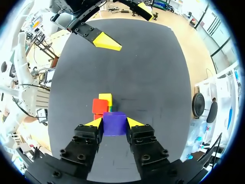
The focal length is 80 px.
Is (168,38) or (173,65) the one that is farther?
(168,38)

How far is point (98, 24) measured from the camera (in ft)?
1.21

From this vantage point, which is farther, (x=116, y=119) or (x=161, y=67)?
(x=161, y=67)

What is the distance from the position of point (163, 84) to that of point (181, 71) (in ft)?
0.45

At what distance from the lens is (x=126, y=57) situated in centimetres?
30.7

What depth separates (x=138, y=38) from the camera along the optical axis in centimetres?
32.7

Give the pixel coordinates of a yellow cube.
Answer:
(106, 99)

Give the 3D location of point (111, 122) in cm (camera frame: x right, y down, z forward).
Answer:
(-0.7, 3.9, 9.0)

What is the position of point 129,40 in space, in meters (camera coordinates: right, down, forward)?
(0.057, -0.231, 0.326)

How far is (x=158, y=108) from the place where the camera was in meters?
0.26

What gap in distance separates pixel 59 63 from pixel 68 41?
0.523ft

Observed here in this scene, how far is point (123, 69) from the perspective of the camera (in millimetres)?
297

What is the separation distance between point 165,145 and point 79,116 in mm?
366

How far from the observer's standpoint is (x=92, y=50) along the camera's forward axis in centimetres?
32.3

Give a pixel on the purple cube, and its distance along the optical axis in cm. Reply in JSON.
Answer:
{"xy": [114, 123], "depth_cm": 9.0}

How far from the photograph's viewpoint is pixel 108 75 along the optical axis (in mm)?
294

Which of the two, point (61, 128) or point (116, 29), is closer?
point (61, 128)

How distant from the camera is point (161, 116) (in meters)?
0.26

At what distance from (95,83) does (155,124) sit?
0.27 metres

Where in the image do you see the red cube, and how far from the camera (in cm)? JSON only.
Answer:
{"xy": [100, 106], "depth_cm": 15.6}
